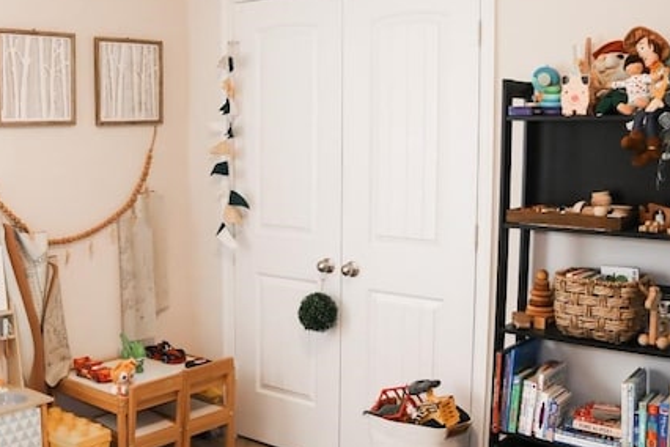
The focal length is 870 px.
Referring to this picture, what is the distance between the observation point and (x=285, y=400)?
392cm

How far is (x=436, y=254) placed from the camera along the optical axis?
3.40 metres

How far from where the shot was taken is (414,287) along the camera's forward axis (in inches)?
136

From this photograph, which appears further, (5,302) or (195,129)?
(195,129)

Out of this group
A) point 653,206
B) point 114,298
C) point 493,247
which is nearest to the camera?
point 653,206

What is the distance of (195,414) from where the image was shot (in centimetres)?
365

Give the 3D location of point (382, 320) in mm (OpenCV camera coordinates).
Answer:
(193, 392, 3565)

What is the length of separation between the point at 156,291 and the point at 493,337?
1.60 metres

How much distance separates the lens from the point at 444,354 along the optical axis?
343 centimetres

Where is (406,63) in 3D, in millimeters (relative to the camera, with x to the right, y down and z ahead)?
(276, -620, 3401)

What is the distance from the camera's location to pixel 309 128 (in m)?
3.71

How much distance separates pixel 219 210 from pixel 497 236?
1.49 m

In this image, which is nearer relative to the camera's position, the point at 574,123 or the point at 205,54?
the point at 574,123

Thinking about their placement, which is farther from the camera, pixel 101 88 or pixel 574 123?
pixel 101 88

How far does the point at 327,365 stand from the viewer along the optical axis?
376 cm

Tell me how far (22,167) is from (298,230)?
3.89ft

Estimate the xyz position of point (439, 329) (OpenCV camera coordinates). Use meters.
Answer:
(0.40, 0.41, 3.42)

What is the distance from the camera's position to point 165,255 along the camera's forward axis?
4.05 m

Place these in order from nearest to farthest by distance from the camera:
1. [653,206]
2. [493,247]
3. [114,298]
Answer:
1. [653,206]
2. [493,247]
3. [114,298]

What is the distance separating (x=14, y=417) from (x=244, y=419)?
4.07 feet

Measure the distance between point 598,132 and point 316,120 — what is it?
1.20 m

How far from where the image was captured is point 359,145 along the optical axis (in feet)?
11.7

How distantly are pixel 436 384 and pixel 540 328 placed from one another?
55 centimetres
